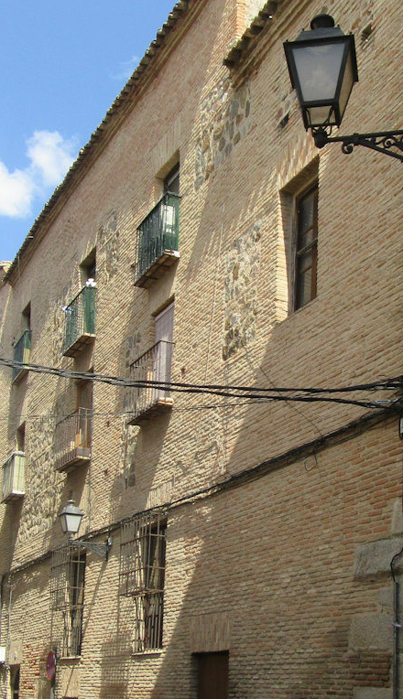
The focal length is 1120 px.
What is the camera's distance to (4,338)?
82.7 ft

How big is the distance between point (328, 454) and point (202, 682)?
3844 millimetres

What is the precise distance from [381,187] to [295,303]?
213 cm

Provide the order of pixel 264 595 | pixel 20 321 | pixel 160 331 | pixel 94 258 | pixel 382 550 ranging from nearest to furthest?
pixel 382 550, pixel 264 595, pixel 160 331, pixel 94 258, pixel 20 321

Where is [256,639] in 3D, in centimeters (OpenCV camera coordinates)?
(56, 293, 1137)

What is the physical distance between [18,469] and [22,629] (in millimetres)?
3027

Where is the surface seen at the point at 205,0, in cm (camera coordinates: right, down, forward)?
(6, -479, 1525)

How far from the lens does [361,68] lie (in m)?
10.9

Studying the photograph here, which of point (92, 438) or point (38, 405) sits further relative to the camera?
point (38, 405)

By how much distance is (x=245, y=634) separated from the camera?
38.1 ft

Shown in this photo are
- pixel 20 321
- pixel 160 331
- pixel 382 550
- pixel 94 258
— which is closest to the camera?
pixel 382 550

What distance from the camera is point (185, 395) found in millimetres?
14135

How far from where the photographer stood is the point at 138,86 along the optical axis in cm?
1751

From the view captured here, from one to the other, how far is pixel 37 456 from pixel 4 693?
453cm

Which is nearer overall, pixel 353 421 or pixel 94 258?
pixel 353 421

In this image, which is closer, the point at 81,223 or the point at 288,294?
the point at 288,294

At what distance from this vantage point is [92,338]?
18252 mm

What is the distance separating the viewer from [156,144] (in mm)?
16568

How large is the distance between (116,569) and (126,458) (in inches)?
61.6

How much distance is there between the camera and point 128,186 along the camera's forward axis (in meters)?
17.7

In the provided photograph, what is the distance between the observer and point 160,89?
54.9 feet

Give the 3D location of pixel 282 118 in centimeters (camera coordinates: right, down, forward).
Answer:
(91, -258, 1246)

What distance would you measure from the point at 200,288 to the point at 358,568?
17.6ft
